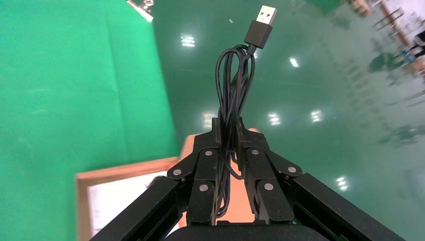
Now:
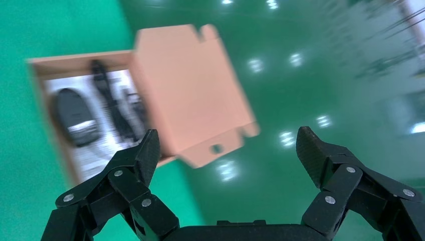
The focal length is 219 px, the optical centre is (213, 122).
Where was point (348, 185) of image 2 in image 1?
on the gripper
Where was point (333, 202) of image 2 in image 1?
on the gripper
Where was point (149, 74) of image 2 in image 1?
hidden
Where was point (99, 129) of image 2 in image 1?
out of view
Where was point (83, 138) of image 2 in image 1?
out of view
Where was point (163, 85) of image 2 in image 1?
hidden
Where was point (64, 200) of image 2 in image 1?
on the gripper
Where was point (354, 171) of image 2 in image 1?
on the gripper
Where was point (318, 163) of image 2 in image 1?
on the gripper
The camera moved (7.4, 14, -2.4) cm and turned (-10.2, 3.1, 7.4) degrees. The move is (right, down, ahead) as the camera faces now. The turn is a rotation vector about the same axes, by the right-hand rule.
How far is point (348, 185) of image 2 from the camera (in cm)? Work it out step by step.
Same point in image 1: it moves with the camera, so can't triangulate
Depth ≈ 8.8 cm
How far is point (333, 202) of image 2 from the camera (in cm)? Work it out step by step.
Same point in image 1: it moves with the camera, so can't triangulate
Depth ≈ 7.9 cm
